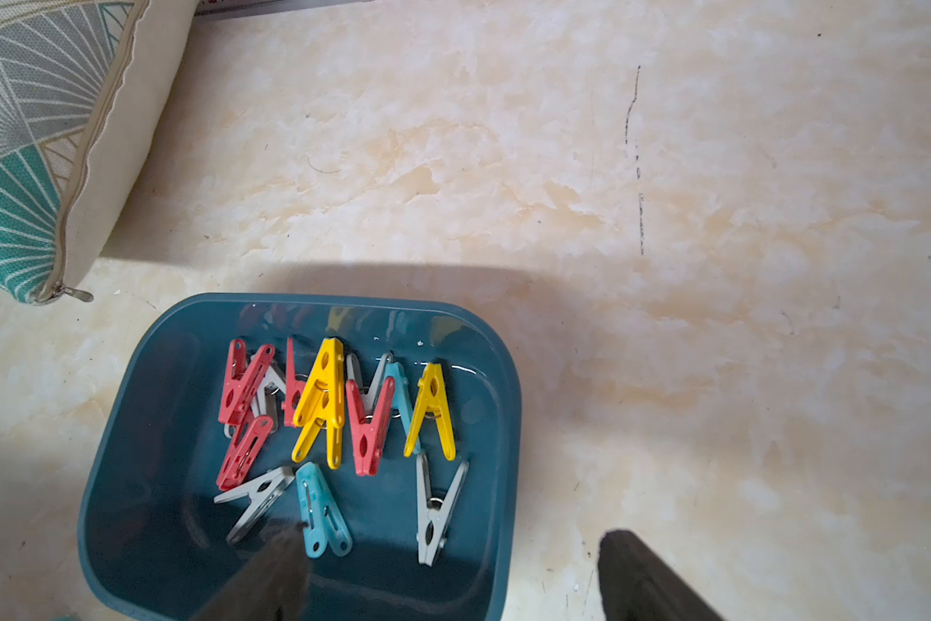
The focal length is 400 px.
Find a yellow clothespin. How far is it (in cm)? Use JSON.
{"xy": [433, 395], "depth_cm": 24.5}
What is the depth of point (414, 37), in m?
0.367
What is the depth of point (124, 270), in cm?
37.4
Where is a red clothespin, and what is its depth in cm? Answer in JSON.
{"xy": [251, 435], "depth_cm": 26.6}
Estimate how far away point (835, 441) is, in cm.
20.3
